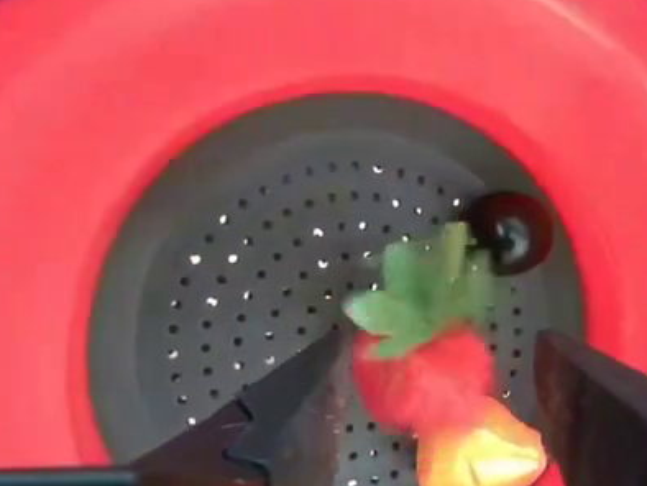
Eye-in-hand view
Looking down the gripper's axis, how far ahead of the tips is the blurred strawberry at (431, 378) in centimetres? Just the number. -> 2.5
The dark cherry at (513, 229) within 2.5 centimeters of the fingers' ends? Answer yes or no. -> no
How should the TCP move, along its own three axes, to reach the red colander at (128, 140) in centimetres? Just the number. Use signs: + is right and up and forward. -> -6.7, 4.2, 1.5
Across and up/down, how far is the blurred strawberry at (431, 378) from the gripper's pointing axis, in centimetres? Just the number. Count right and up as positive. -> -0.3, -2.0
